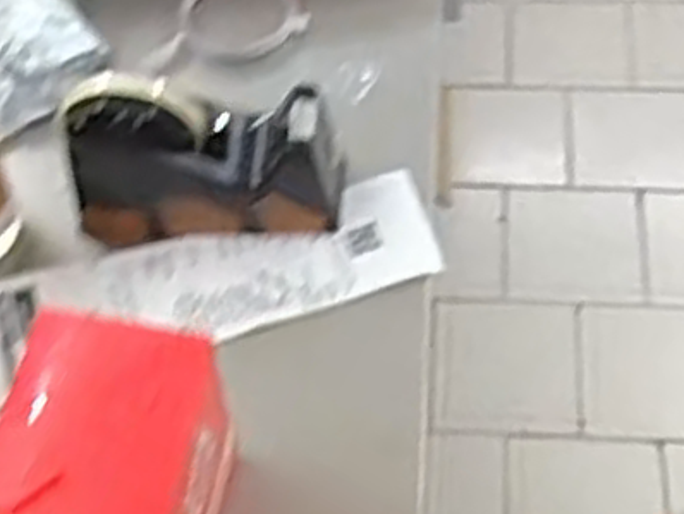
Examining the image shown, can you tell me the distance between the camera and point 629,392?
5.207 feet

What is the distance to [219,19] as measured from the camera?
2.680 ft

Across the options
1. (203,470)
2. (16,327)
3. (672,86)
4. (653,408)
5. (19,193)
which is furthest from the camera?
(672,86)

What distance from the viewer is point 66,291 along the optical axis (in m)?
0.688

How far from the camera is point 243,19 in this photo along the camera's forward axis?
81.7 cm

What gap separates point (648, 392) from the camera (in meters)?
1.583

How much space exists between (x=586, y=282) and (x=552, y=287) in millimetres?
50

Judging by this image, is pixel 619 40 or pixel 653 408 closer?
pixel 653 408

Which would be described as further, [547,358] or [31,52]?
[547,358]

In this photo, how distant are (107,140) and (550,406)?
104.9 cm

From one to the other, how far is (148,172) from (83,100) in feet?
0.186

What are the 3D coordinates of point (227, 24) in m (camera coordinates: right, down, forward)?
(-0.082, -0.167, 0.816)

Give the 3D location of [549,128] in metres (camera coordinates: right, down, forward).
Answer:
(0.346, -0.215, 1.878)

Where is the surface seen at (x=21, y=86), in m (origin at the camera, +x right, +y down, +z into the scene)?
(-0.215, -0.115, 0.771)

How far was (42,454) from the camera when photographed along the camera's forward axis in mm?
524

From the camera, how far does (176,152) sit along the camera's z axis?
2.208 ft

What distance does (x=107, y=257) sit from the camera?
709 mm

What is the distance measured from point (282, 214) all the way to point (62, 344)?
0.185 m

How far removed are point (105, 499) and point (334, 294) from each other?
20.8 centimetres

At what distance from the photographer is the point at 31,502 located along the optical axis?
517 millimetres

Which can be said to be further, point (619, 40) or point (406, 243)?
point (619, 40)

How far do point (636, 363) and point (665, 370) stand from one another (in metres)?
0.040

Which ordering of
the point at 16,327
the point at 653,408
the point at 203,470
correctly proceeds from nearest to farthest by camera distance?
the point at 203,470, the point at 16,327, the point at 653,408
